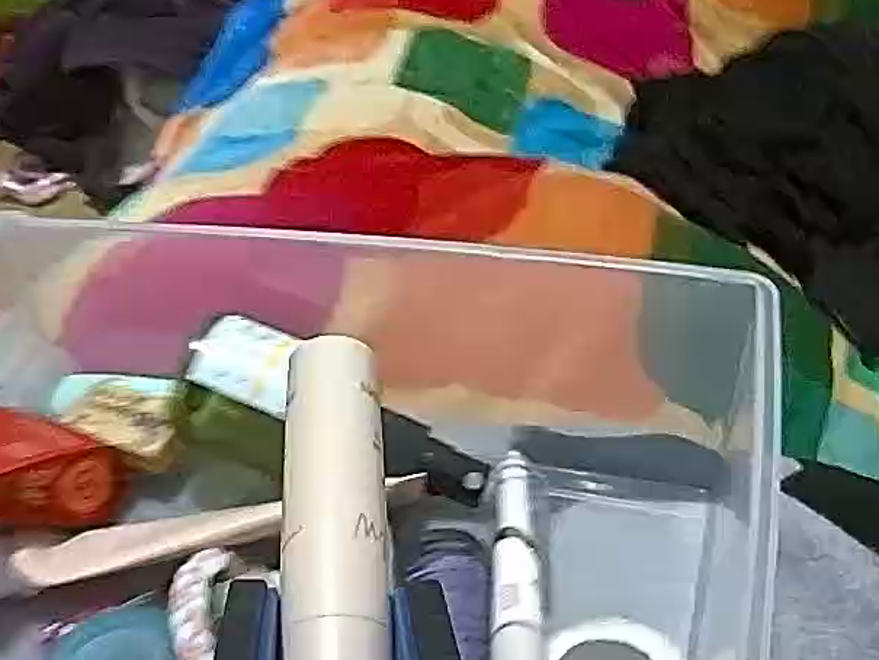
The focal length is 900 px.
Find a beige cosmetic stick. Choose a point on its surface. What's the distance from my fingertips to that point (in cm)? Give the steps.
Where the fingertips would meet: at (327, 637), depth ≈ 12.9 cm
Beige cosmetic stick: at (337, 590), depth ≈ 11.5 cm
Ahead = object depth − fingertip depth = 11.5 − 12.9 = -1.4 cm
Right of the fingertips ≈ 0.1 cm
Down from the fingertips ≈ -1.0 cm
Distance = √(ahead² + right² + down²) = √((-1.4)² + 0.1² + (-1.0)²) = 1.7 cm
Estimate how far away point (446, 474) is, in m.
0.249
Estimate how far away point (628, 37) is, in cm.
67.5
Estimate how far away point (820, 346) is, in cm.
44.0
